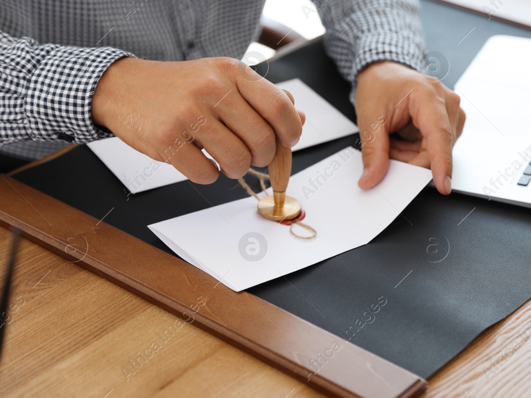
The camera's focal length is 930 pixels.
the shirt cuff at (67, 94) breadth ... 8.0 cm
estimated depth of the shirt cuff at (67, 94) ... 74.8 cm
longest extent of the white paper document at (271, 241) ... 20.9 cm
